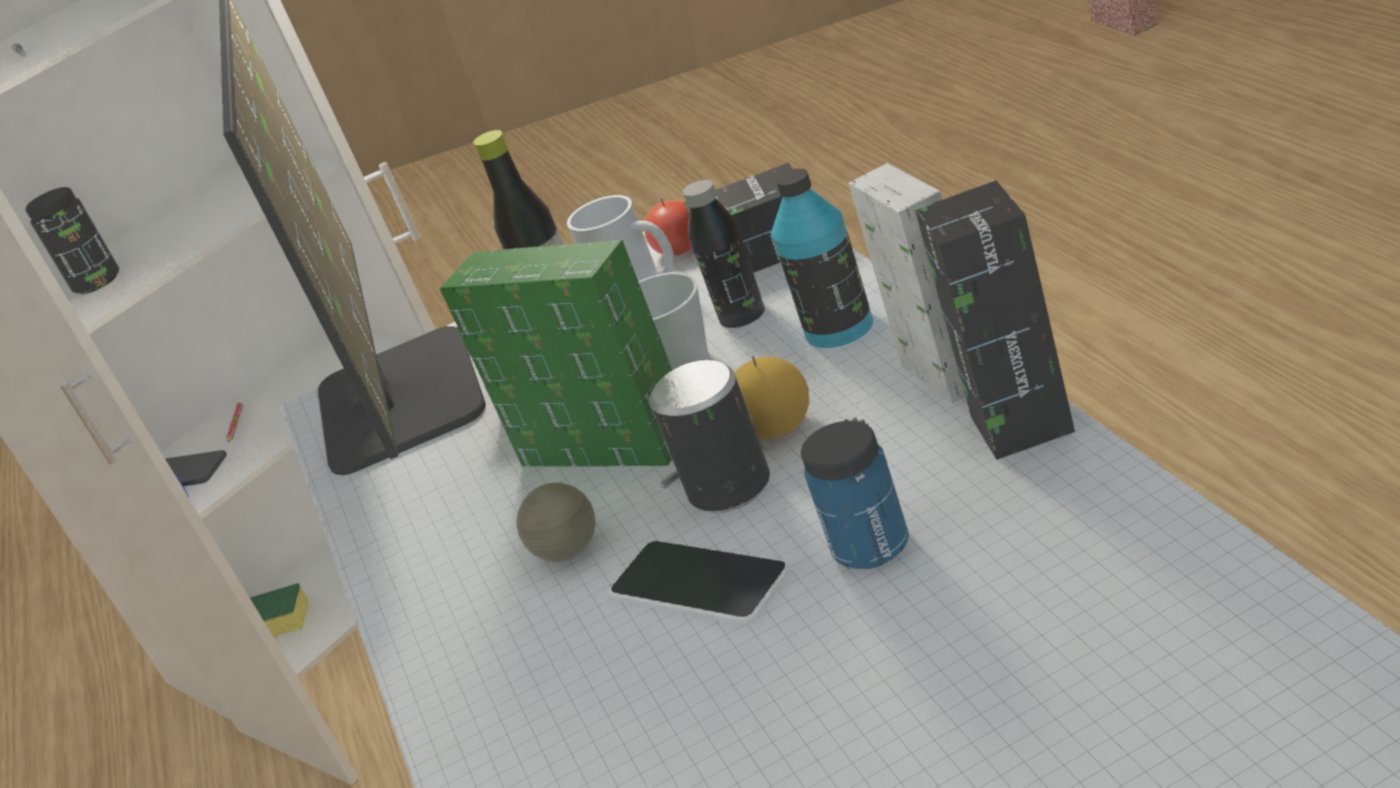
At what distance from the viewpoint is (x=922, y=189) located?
1.267 meters

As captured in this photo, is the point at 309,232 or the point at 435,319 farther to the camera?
the point at 435,319

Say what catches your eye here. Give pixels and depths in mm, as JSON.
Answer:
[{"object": "box", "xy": [564, 352], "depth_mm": 1365}, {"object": "jar", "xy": [854, 495], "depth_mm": 1155}]

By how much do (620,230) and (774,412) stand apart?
1.203ft

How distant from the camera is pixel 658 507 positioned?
135.4 cm

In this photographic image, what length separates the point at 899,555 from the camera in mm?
1202

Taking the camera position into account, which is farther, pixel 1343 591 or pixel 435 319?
pixel 435 319

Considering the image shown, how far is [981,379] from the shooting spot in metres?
1.221

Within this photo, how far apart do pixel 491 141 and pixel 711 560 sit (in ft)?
1.730

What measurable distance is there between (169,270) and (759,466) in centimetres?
115.8

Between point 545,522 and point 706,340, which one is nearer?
point 545,522

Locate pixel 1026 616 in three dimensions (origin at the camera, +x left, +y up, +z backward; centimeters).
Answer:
(-22.9, -15.6, -110.4)

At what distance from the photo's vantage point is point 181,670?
2.377 m

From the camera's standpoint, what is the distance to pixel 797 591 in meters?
1.204

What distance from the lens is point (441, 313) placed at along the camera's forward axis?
330.6 centimetres

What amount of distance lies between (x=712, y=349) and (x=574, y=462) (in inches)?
7.71

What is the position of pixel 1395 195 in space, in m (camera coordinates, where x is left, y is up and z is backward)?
(-1.129, 0.322, -2.552)

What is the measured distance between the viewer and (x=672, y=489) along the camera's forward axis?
1370 mm
